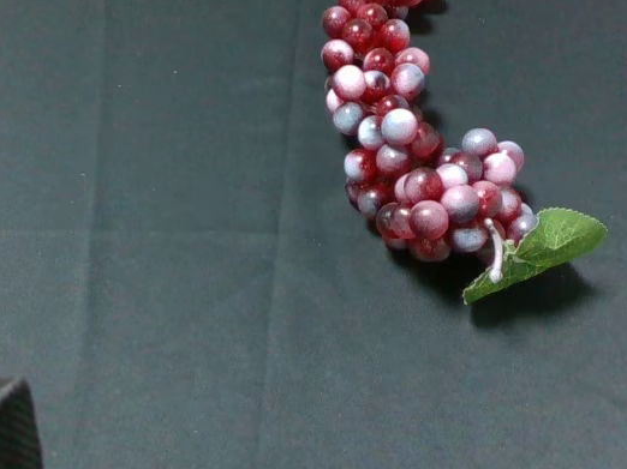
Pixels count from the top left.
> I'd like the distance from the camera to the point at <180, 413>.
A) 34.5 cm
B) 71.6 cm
A)
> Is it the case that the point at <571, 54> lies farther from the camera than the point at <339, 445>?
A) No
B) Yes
B)
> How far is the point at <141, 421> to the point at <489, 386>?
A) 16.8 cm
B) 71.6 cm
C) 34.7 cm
A)
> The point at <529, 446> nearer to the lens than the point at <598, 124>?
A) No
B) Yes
B)
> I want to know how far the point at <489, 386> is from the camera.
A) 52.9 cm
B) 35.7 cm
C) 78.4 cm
B)
